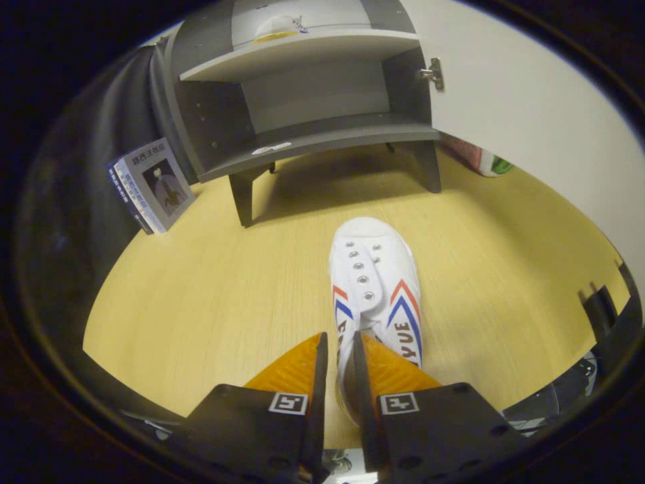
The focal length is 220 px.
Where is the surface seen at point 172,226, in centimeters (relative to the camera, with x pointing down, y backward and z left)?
(-5.0, -46.5, 38.4)

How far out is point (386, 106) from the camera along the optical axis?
42.0 centimetres

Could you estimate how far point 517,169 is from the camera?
1.195 feet

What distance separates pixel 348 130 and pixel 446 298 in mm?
279

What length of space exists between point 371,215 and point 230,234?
0.241 metres

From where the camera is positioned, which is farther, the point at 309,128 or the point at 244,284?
the point at 309,128

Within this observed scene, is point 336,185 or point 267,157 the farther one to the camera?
point 336,185

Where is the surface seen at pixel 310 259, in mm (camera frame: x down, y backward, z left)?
(26, -277, 16)

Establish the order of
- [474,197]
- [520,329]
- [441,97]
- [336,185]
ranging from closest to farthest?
1. [520,329]
2. [441,97]
3. [474,197]
4. [336,185]

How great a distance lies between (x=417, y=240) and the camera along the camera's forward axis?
25.7 cm

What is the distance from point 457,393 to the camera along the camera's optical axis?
5.3cm

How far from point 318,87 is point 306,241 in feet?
1.377

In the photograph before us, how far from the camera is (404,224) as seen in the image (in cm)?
28.6

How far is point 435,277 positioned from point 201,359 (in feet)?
0.946

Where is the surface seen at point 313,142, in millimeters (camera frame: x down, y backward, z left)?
(-139, -245, 14)

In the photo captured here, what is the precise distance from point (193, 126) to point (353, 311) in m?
0.332

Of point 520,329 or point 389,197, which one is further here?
point 389,197

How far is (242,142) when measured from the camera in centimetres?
38.6

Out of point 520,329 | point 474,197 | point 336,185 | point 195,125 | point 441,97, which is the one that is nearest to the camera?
point 520,329

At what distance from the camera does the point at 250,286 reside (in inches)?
10.42

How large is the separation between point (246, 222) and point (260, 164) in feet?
0.453

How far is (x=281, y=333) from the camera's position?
0.206 metres

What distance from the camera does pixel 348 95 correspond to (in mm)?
407
